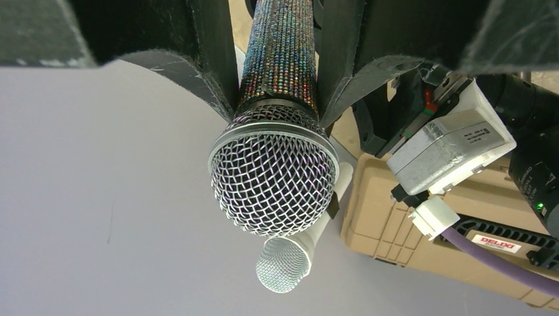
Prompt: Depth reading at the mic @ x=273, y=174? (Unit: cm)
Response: Around 9.3 cm

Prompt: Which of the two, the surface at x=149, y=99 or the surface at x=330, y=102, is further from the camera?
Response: The surface at x=149, y=99

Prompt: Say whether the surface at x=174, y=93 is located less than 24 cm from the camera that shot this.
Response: No

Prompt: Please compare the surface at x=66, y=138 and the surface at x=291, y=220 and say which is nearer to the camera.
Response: The surface at x=291, y=220

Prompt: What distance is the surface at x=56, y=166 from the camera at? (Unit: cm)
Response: Around 32.5 cm

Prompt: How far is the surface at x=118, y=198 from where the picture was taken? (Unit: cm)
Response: Around 34.8 cm

